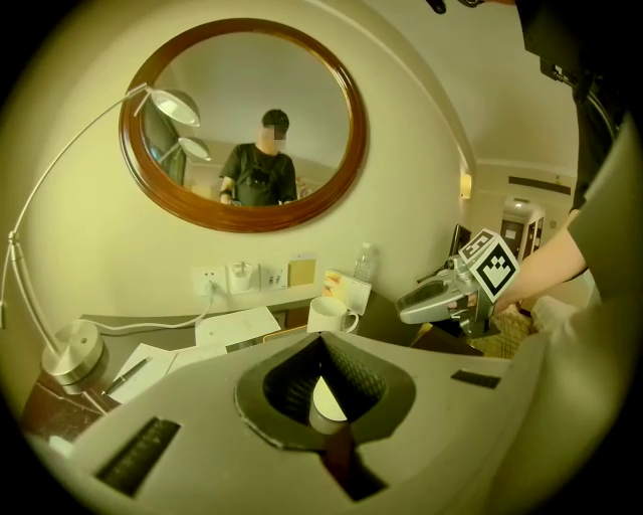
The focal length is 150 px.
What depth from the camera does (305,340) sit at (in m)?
0.09

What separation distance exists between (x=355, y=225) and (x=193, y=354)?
64.6 centimetres

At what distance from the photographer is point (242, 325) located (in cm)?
36.2

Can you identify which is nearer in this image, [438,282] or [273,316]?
[438,282]

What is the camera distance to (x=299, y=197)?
437 mm

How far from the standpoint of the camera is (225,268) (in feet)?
1.28

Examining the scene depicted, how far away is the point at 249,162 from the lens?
0.35 meters

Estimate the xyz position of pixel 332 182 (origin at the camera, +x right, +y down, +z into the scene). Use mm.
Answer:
(55, -239, 474)

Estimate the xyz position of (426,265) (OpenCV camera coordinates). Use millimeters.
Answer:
(955, 88, 1141)

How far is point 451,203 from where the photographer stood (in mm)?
1268

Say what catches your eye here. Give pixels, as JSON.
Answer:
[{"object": "cup", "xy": [325, 404]}]

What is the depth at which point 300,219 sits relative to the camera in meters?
0.45

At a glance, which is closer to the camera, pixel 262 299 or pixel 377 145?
pixel 262 299

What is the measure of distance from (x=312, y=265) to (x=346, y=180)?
321 millimetres

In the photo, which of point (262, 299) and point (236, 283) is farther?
point (262, 299)

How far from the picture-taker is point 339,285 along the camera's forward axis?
0.53 metres

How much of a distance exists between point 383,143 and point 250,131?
0.58 m

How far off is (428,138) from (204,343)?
5.199 ft
